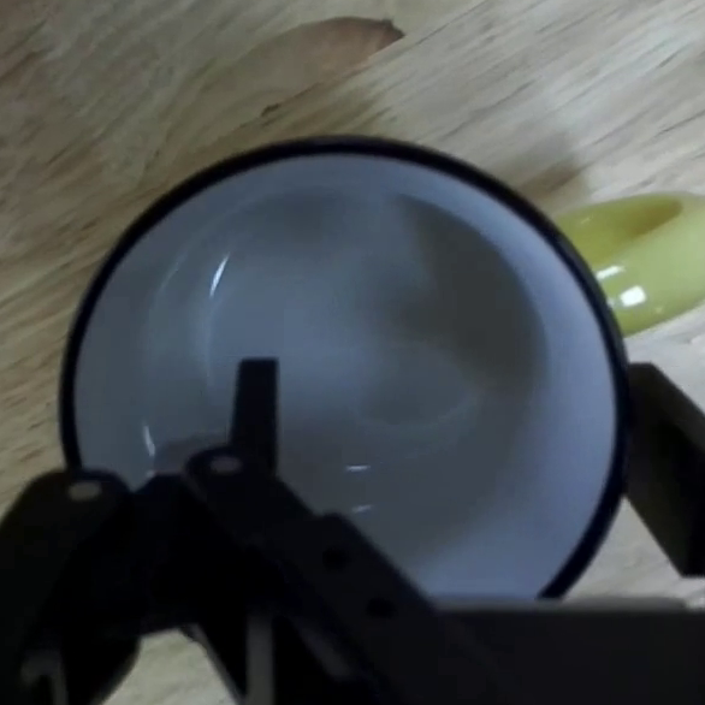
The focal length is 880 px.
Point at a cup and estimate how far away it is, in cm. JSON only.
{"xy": [356, 313], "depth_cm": 21.7}
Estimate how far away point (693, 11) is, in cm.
21.2
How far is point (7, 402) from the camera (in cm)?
24.4
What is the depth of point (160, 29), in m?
0.222
